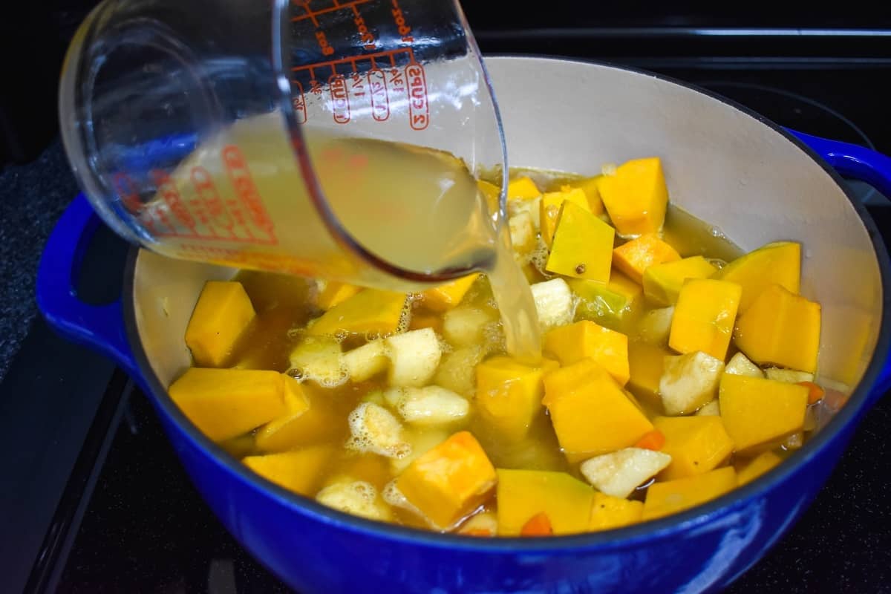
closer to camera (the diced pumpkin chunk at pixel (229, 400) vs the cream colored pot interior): diced pumpkin chunk
